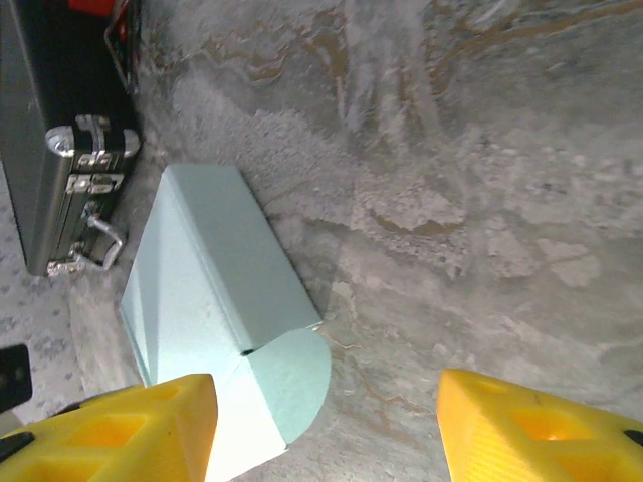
How far from the camera would you say the spot at [116, 213] is? Answer: ~401 mm
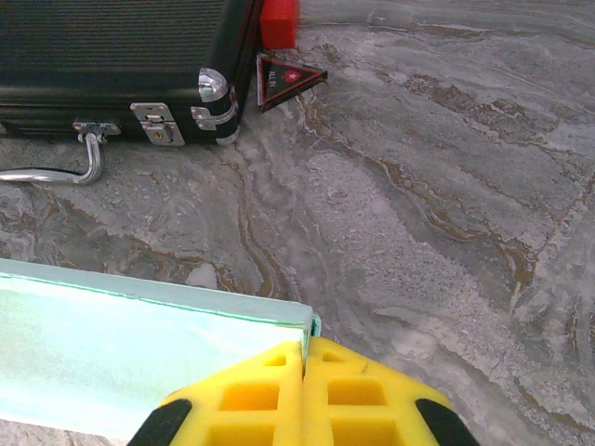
How far from the camera would you say the spot at [369, 95] is? Answer: ~307 mm
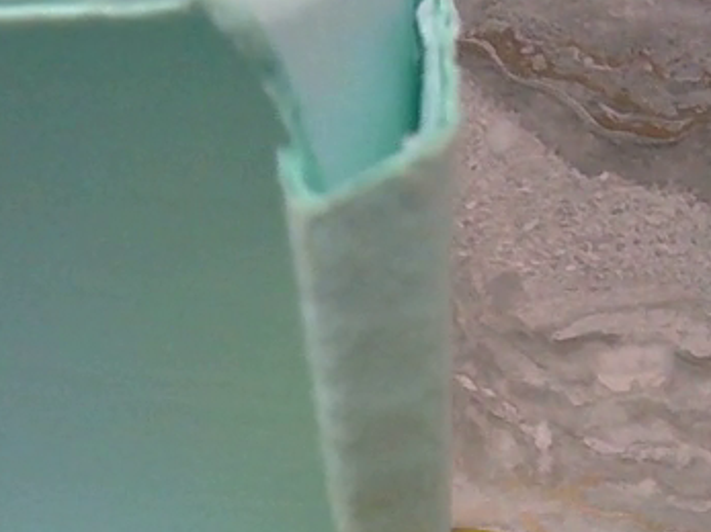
How far from the camera would you say the spot at [673, 56] is? Answer: ~263 mm
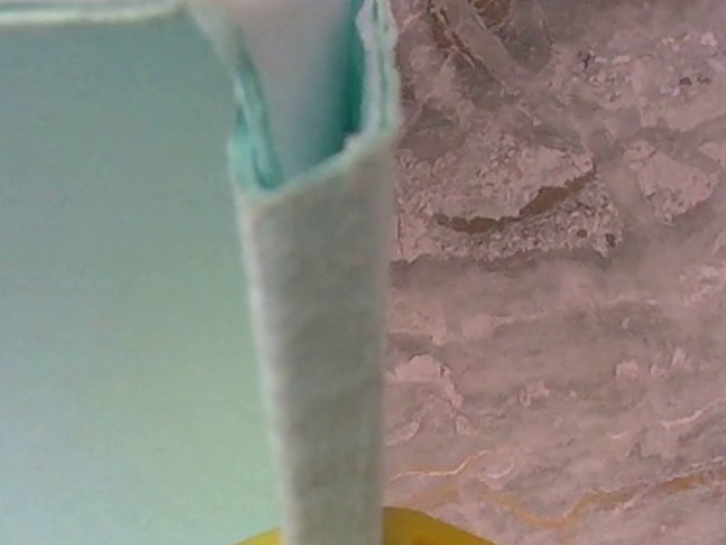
How far from the camera would you say the spot at [562, 457] is? Answer: ~184 mm
